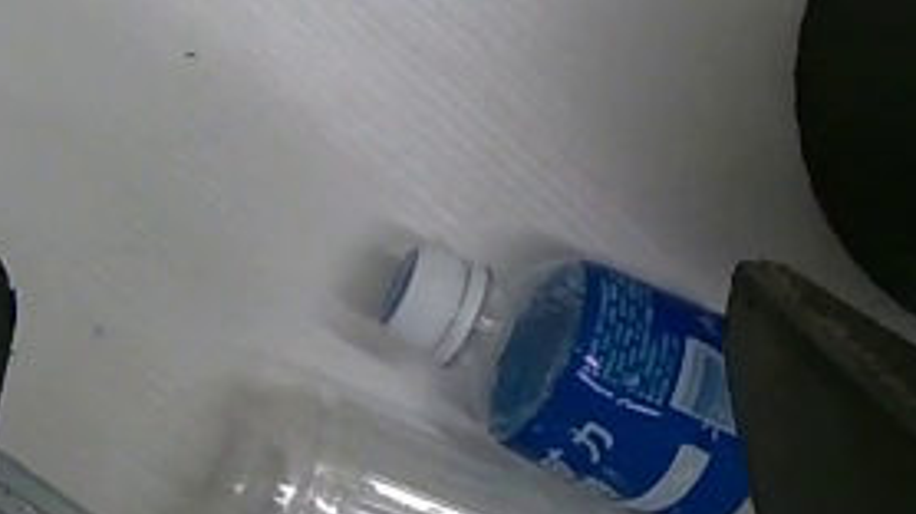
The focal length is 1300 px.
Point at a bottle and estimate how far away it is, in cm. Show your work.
Pixel: (598, 367)
Opposite edges: (536, 462), (621, 276)
Size in the image = sqrt((621 - 536)^2 + (462 - 276)^2) = 205 px
Real size: about 5.8 cm
Distance = focal length * real size / size in the image = 1300 * 5.8 / 205 = 36.8 cm
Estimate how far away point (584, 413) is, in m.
0.356
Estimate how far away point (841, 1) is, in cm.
39.5
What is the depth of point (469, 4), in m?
0.405
